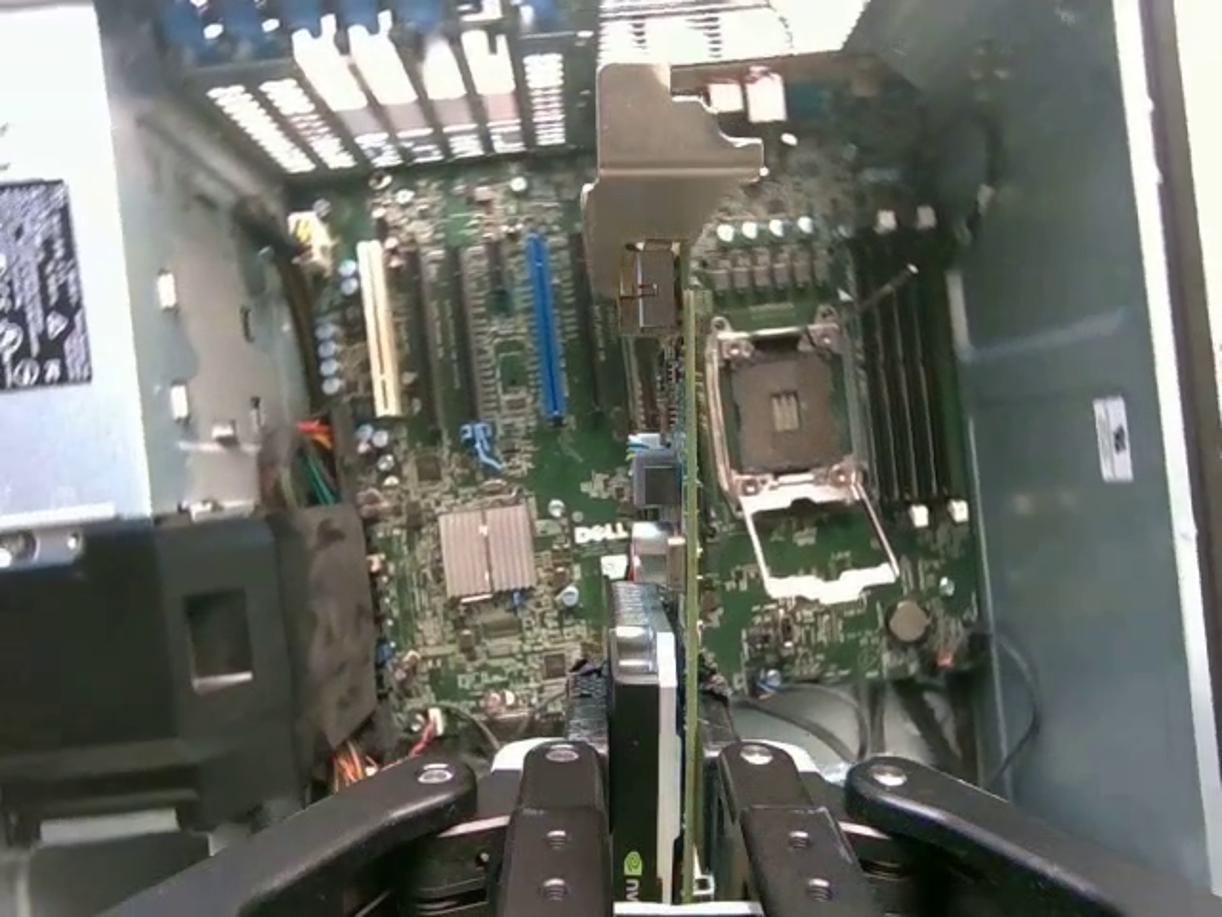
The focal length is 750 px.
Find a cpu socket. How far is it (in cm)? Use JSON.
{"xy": [787, 425], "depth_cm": 38.0}
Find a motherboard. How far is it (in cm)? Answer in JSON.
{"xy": [493, 386], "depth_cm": 37.8}
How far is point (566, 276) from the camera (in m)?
0.377
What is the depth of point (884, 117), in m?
0.383
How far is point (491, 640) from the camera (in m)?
0.378
